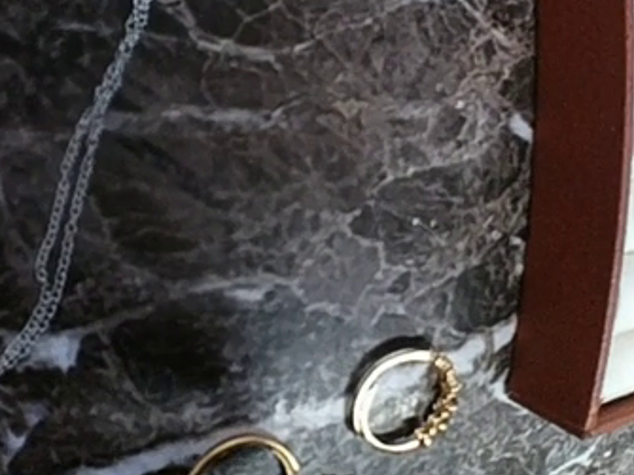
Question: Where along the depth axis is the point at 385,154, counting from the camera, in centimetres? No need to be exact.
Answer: 11 cm

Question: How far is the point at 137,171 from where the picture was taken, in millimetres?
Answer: 94 mm

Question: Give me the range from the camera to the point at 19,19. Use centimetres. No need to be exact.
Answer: 8 cm

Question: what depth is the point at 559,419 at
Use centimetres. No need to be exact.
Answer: 12 cm

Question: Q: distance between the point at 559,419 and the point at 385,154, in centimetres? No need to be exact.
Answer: 6 cm

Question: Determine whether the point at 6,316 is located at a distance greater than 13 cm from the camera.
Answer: No

